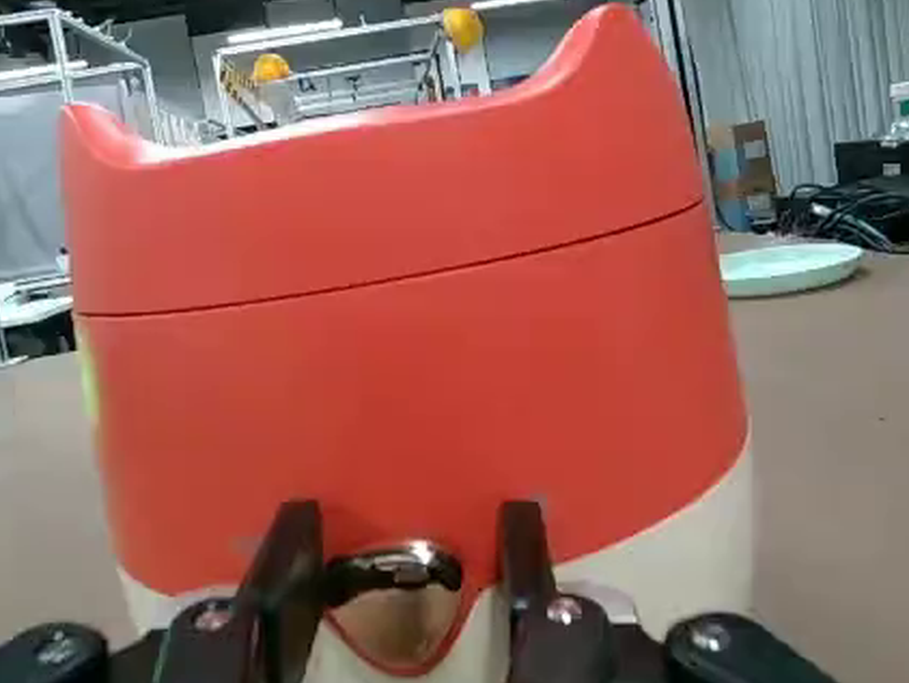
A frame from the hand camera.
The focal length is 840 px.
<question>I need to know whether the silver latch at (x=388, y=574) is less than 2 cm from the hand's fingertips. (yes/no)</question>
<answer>yes</answer>
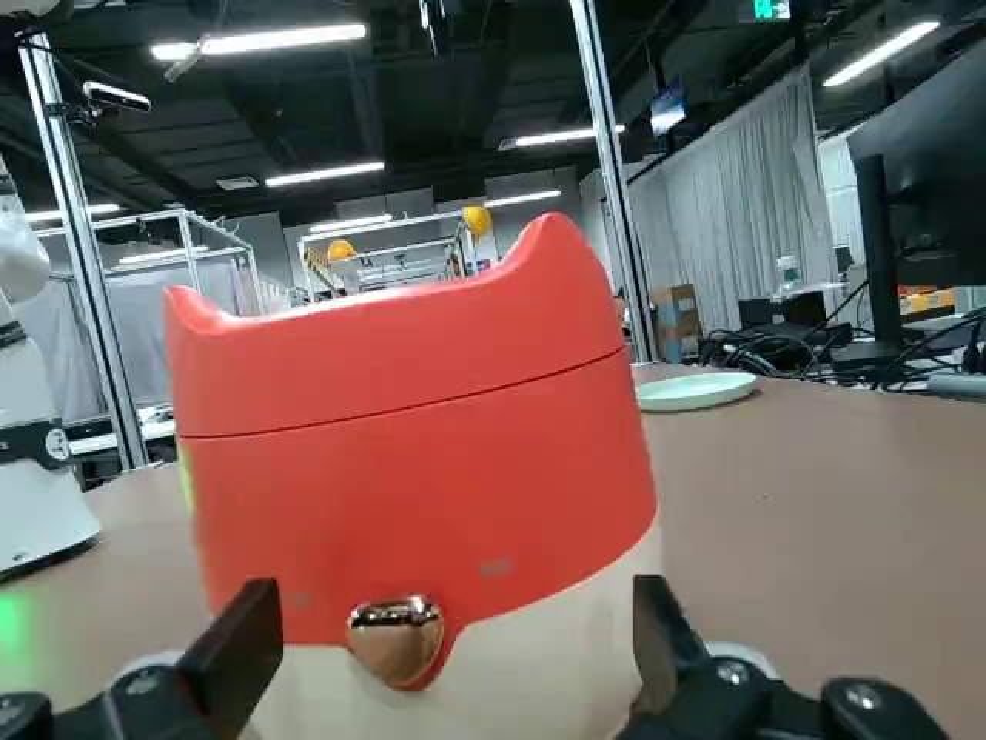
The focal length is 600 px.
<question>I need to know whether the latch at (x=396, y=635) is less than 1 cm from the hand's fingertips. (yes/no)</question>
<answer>no</answer>
